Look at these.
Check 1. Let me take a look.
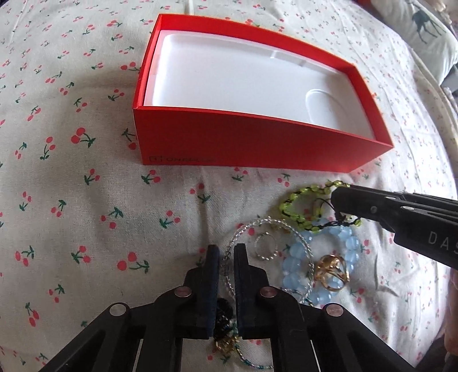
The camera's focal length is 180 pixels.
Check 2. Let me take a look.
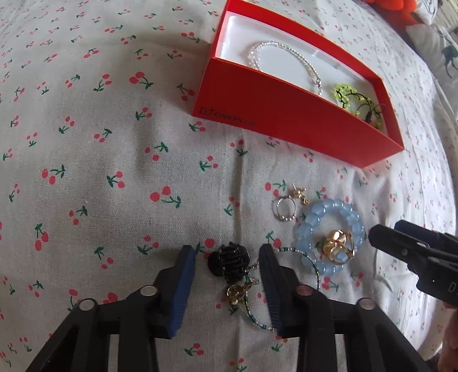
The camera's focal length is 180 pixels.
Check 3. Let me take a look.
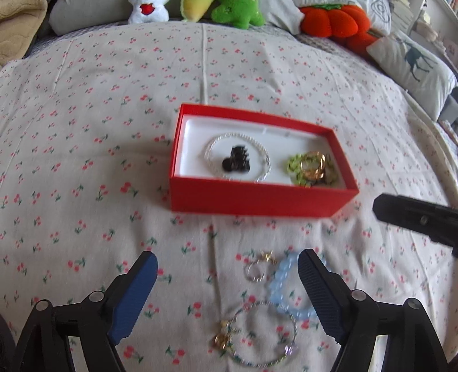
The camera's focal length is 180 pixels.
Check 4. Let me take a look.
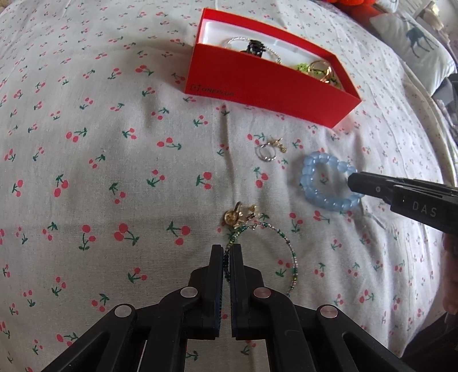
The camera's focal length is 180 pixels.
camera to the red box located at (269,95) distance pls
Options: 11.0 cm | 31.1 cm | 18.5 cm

18.5 cm

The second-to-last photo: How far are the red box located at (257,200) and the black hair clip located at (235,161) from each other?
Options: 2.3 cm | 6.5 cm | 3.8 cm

3.8 cm

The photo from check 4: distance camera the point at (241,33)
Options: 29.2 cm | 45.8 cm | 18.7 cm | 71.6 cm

18.7 cm

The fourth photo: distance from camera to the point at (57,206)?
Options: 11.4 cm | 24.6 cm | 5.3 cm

11.4 cm

